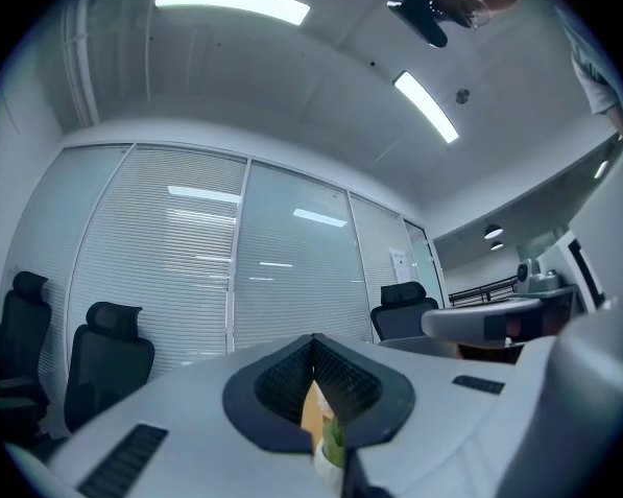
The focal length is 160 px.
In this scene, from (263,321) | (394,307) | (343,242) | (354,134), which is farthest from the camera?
(354,134)

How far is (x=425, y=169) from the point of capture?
2.61m

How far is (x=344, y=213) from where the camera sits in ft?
5.18

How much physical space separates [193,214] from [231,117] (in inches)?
54.06

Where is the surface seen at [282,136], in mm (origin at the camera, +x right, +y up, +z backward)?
(-337, 1332, -1615)

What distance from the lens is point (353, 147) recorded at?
7.773 ft

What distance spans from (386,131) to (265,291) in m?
2.85

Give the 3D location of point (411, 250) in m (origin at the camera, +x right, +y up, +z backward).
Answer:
(1.403, -0.009, -2.000)

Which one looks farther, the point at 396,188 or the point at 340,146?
the point at 396,188

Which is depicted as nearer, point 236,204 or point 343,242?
point 236,204

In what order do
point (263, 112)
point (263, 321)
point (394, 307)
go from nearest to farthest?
point (263, 321), point (394, 307), point (263, 112)

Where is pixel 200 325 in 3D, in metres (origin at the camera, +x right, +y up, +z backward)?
(-0.590, -0.406, -0.683)

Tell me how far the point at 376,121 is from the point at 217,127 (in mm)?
2184

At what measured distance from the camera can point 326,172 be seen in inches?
66.77

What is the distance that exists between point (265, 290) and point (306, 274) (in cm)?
31.6

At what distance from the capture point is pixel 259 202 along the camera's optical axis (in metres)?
1.15

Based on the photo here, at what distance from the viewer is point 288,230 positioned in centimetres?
118.1

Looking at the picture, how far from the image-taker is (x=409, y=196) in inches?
109.35

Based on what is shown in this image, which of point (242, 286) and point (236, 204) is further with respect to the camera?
point (236, 204)

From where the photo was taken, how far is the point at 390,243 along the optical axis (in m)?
1.78

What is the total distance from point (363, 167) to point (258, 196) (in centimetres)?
182.8

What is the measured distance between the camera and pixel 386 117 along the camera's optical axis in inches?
73.16

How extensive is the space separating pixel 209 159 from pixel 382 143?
8.476 feet
